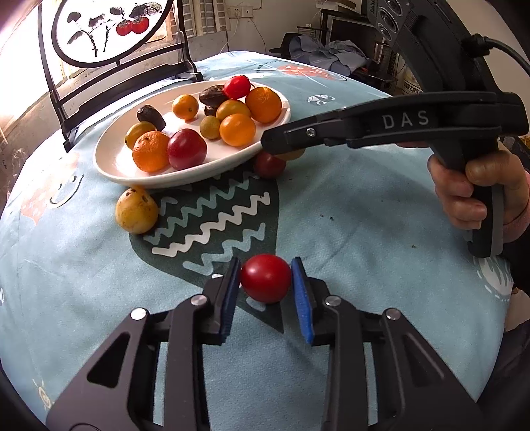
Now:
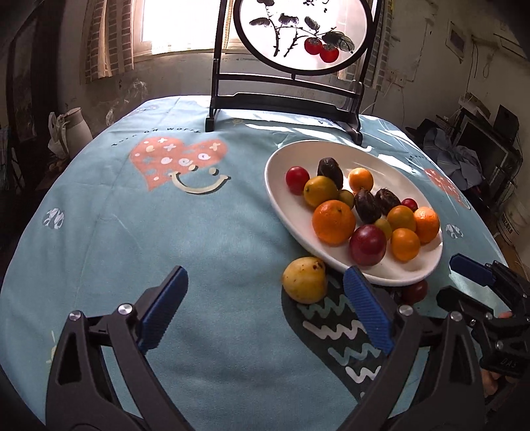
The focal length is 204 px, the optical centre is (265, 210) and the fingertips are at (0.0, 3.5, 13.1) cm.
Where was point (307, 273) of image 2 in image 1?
[123, 203]
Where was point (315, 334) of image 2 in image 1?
[165, 255]
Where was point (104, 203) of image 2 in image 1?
[17, 256]
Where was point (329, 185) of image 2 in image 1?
[144, 126]
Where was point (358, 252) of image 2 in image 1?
[174, 160]
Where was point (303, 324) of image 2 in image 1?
[152, 251]
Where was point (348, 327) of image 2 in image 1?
[198, 233]
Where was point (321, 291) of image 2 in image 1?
[143, 211]
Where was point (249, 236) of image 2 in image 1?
[98, 207]
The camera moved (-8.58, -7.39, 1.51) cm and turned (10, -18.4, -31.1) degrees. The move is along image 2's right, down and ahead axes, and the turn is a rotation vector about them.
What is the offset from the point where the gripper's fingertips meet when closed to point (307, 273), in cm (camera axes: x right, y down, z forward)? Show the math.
In image 1: (123, 203)
Lens distortion: too large to triangulate
Estimated depth ≈ 14.8 cm
Right of the camera ≈ 3.2 cm
Down from the camera ≈ 4.8 cm
Offset = (right, down, depth) − fingertips = (3.2, 4.8, 14.8) − (0.0, 3.5, 13.1) = (3.2, 1.3, 1.7) cm
Would the fingertips close on that exact spot? maybe
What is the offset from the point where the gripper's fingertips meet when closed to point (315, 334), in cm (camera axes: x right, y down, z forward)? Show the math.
In image 1: (165, 255)
Lens distortion: too large to triangulate
Estimated depth ≈ 14.1 cm
Right of the camera ≈ 4.1 cm
Down from the camera ≈ 10.1 cm
Offset = (right, down, depth) − fingertips = (4.1, 10.1, 14.1) − (0.0, 3.5, 13.1) = (4.1, 6.6, 1.0) cm
Would the fingertips close on that exact spot? no
